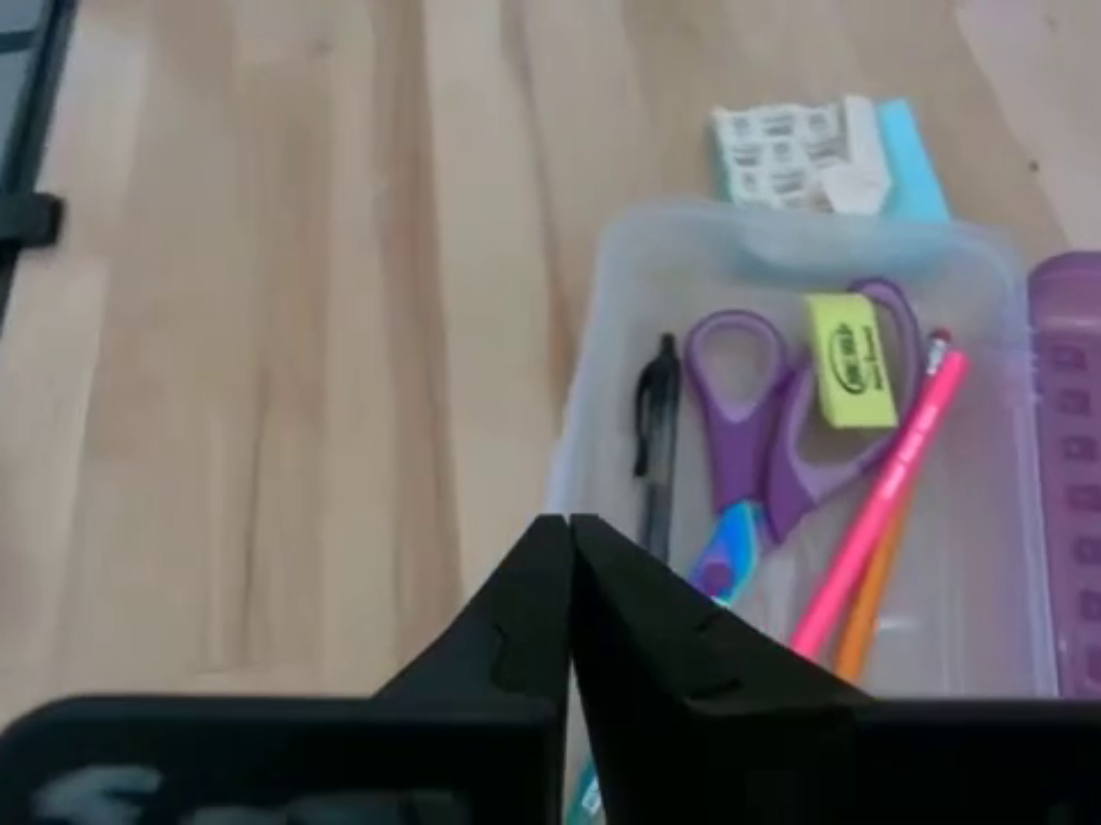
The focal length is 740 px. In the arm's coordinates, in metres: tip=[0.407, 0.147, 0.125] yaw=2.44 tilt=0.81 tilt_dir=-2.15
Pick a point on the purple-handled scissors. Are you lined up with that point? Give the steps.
Purple-handled scissors: at (760, 436)
Where the gripper would land if lowered vertically: (583, 659)
Offset right in the picture ≈ 0.060 m
Offset up in the picture ≈ 0.068 m
Picture right, in the arm's axes = (cos(yaw), sin(yaw)) = (cos(2.44), sin(2.44)) = (-0.764, 0.645)
Picture up, in the arm's axes = (-sin(yaw), cos(yaw)) = (-0.645, -0.764)
Move = offset right * picture right + offset up * picture up = 0.060 * (-0.764, 0.645) + 0.068 * (-0.645, -0.764) = (-0.090, -0.013) m
Goal = tip + move = (0.407, 0.147) + (-0.090, -0.013) = (0.317, 0.134) m
Length of the move = sqrt((-0.090)^2 + (-0.013)^2) = 0.091 m
Lined up (within 0.02 m)? 0.091 >= 0.02, so no
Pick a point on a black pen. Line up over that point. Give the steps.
Black pen: at (659, 448)
Where the gripper would land if lowered vertically: (583, 659)
Offset right in the picture ≈ 0.028 m
Offset up in the picture ≈ 0.067 m
Picture right, in the arm's axes = (cos(yaw), sin(yaw)) = (cos(2.44), sin(2.44)) = (-0.764, 0.645)
Picture up, in the arm's axes = (-sin(yaw), cos(yaw)) = (-0.645, -0.764)
Move = offset right * picture right + offset up * picture up = 0.028 * (-0.764, 0.645) + 0.067 * (-0.645, -0.764) = (-0.065, -0.033) m
Goal = tip + move = (0.407, 0.147) + (-0.065, -0.033) = (0.342, 0.114) m
Length of the move = sqrt((-0.065)^2 + (-0.033)^2) = 0.073 m
Lined up before the move (within 0.02 m)? 0.073 >= 0.02, so no
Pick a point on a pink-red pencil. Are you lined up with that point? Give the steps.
Pink-red pencil: at (877, 516)
Where the gripper would land if lowered vertically: (583, 659)
Offset right in the picture ≈ 0.091 m
Offset up in the picture ≈ 0.039 m
Picture right, in the arm's axes = (cos(yaw), sin(yaw)) = (cos(2.44), sin(2.44)) = (-0.764, 0.645)
Picture up, in the arm's axes = (-sin(yaw), cos(yaw)) = (-0.645, -0.764)
Move = offset right * picture right + offset up * picture up = 0.091 * (-0.764, 0.645) + 0.039 * (-0.645, -0.764) = (-0.095, 0.029) m
Goal = tip + move = (0.407, 0.147) + (-0.095, 0.029) = (0.312, 0.176) m
Length of the move = sqrt((-0.095)^2 + 0.029^2) = 0.099 m
Lined up (within 0.02 m)? 0.099 >= 0.02, so no
